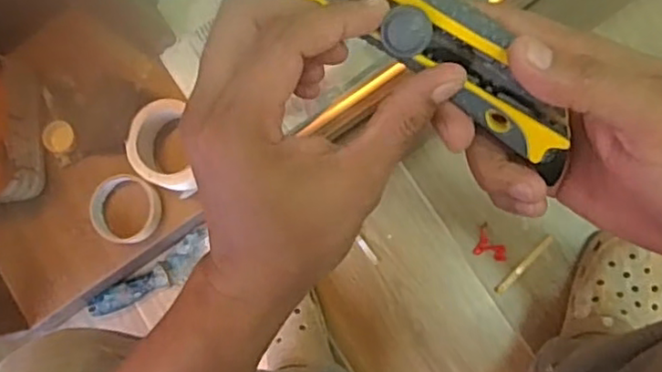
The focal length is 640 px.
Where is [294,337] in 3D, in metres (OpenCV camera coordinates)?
(-0.045, 0.185, 0.777)

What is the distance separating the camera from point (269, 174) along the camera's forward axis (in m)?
0.255

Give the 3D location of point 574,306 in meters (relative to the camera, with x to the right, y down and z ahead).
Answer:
(0.288, 0.143, 0.756)

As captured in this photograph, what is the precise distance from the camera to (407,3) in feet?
0.861

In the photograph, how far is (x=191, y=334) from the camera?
300 mm

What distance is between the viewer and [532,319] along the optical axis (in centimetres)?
80.2

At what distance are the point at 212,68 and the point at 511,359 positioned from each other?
0.664 m

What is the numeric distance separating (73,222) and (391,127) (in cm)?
67.1

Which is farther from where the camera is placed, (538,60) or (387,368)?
(387,368)

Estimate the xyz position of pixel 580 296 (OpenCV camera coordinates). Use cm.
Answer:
(29.5, 13.1, 75.5)

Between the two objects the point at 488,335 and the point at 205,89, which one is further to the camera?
the point at 488,335

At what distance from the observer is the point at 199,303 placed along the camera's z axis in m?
0.301

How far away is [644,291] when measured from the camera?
2.417ft

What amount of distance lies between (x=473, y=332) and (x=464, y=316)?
22mm

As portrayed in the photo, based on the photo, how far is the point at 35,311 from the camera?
818 millimetres

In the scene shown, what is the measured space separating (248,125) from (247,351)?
11.5cm

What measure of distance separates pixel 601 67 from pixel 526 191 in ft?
0.205

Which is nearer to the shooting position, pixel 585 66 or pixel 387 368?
pixel 585 66

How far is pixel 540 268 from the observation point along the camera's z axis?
2.640 feet

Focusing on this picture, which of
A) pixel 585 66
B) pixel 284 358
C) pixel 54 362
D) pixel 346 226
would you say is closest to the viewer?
pixel 585 66

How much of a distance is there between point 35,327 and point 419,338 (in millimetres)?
490

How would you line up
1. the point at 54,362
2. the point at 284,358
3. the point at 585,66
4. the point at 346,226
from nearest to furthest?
1. the point at 585,66
2. the point at 346,226
3. the point at 54,362
4. the point at 284,358

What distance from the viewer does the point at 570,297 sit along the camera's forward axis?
77.3cm
